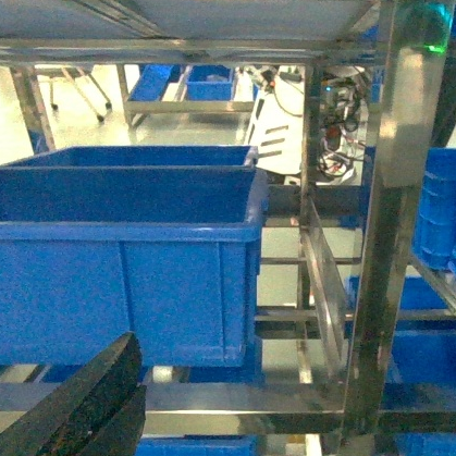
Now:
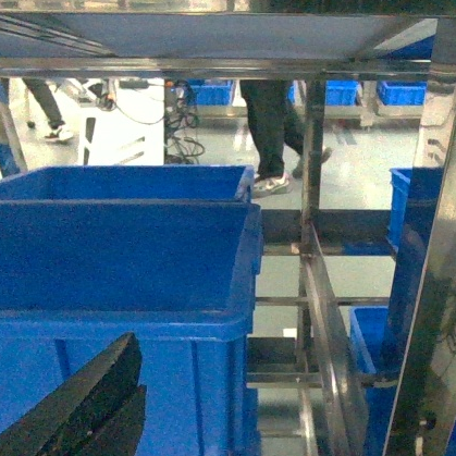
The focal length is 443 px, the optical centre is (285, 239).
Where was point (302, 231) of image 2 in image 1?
[301, 204]
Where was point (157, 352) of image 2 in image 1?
[191, 251]
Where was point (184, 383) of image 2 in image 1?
[211, 278]
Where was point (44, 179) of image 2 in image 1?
[73, 154]
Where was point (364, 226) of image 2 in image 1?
[356, 202]
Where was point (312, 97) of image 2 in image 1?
[310, 83]
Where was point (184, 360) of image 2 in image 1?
[212, 257]
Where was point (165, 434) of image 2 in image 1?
[195, 322]
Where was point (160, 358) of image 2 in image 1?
[194, 256]
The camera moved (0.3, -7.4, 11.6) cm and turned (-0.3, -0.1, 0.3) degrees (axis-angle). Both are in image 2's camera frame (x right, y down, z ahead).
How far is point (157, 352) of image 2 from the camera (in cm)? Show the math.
In image 1: (191, 251)
Lens distortion: small
With the camera's turn undone = (191, 251) rotated by (0.3, 0.1, -0.3) degrees = (192, 249)
Shift in y = 249 - 352 = -103 px
Pixels from centre = 249 - 239 = 10 px
Depth = (focal length · move down - pixels from centre · move ahead) / shift = (443 · (-7.4) - 10 · 11.6) / (-103) = (-3278.2 - 116) / (-103) = -3394.2 / (-103) = 33.0 cm
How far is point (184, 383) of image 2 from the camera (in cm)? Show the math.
In image 1: (211, 278)
Lens distortion: small
With the camera's turn undone = (211, 278) rotated by (0.3, 0.1, -0.3) degrees = (212, 276)
Shift in y = 276 - 383 = -107 px
Pixels from centre = 276 - 239 = 37 px
Depth = (focal length · move down - pixels from centre · move ahead) / shift = (443 · (-7.4) - 37 · 11.6) / (-107) = (-3278.2 - 429.2) / (-107) = -3707.4 / (-107) = 34.6 cm
